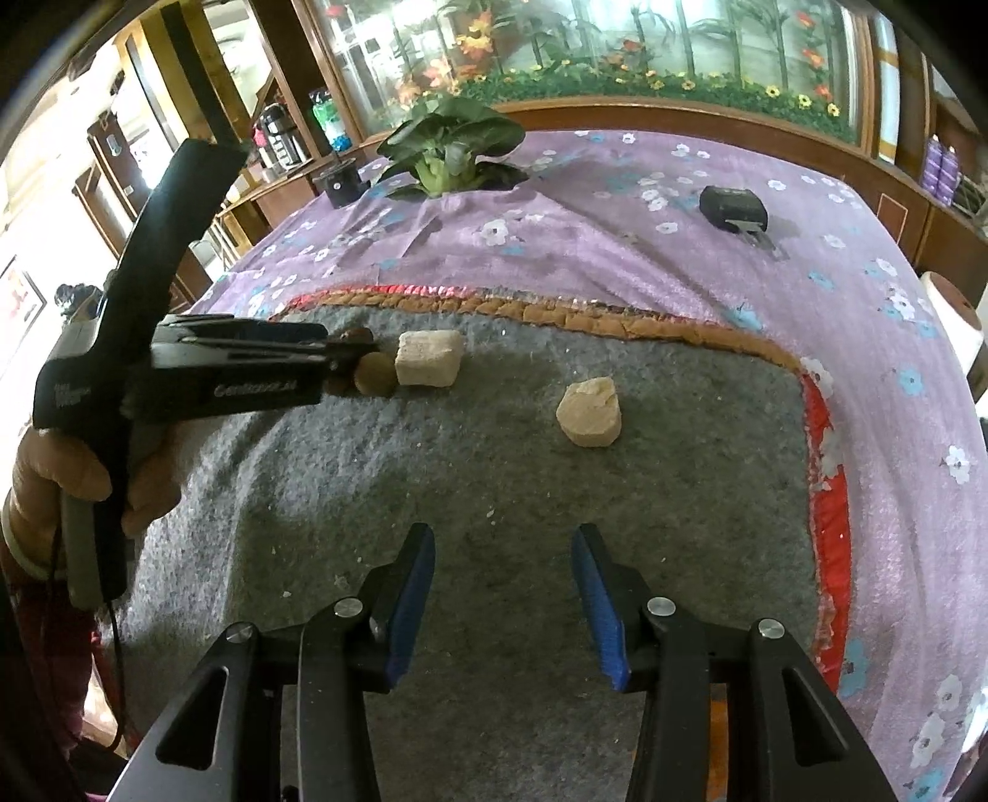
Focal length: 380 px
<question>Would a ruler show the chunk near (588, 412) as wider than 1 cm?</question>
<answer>yes</answer>
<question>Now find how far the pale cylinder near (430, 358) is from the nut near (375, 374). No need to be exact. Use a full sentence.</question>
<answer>The pale cylinder near (430, 358) lies at a distance from the nut near (375, 374) of about 3 cm.</answer>
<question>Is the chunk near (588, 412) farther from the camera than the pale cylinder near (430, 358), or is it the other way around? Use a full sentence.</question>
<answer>Looking at the chunk near (588, 412) and the pale cylinder near (430, 358), the one further back is the pale cylinder.</answer>
